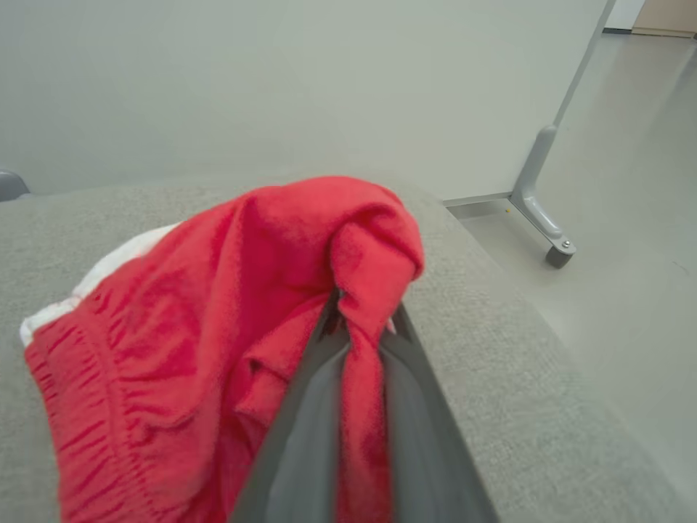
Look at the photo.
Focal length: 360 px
Give me the range from the camera to pixel (234, 118). -> 21.5 in
Depth estimate for pixel (494, 63), please. -> 24.7 in
From the camera's point of view, is pixel (378, 117) or pixel (198, 113) farther away? -> pixel (378, 117)
Pixel (661, 288) — depth? -> 30.0 in
